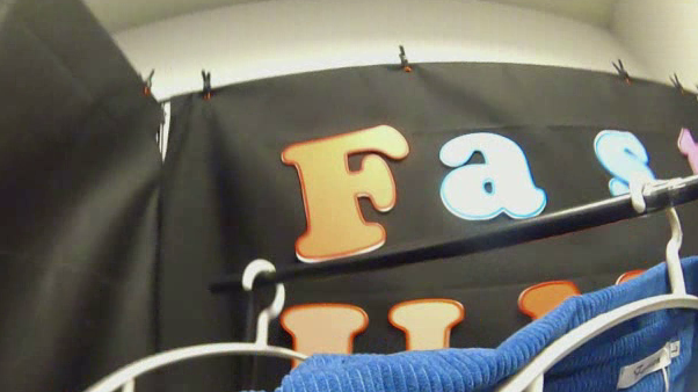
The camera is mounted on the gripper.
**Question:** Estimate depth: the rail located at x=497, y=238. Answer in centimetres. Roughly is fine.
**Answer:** That's 24 centimetres.

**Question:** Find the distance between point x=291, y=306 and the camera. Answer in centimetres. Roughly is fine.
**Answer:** 64 centimetres.

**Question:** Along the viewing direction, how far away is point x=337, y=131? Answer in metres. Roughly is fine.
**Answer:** Estimated at 0.86 metres.

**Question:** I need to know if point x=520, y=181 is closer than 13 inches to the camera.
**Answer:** No

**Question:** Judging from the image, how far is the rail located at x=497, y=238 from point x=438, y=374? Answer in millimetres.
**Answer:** The distance is about 145 millimetres.

